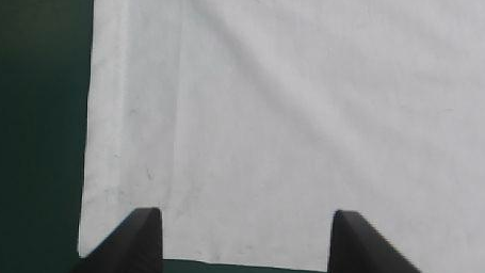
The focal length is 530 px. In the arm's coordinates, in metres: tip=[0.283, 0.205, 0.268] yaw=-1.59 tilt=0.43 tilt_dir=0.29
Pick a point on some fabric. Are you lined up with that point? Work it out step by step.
Fabric: at (318, 47)
Spot straight below the gripper: (285, 181)
Error right in the picture ≈ 0.018 m
Error up in the picture ≈ 0.076 m
Picture right, in the arm's axes = (cos(yaw), sin(yaw)) = (cos(-1.59), sin(-1.59)) = (-0.019, -1.000)
Picture up, in the arm's axes = (-sin(yaw), cos(yaw)) = (1.000, -0.019)
Move = error right * picture right + error up * picture up = 0.018 * (-0.019, -1.000) + 0.076 * (1.000, -0.019) = (0.076, -0.019) m
Target = tip + move = (0.283, 0.205) + (0.076, -0.019) = (0.359, 0.186) m
Length of the move = sqrt(0.076^2 + (-0.019)^2) = 0.078 m
Lined up (within 0.02 m)? 0.078 >= 0.02, so no
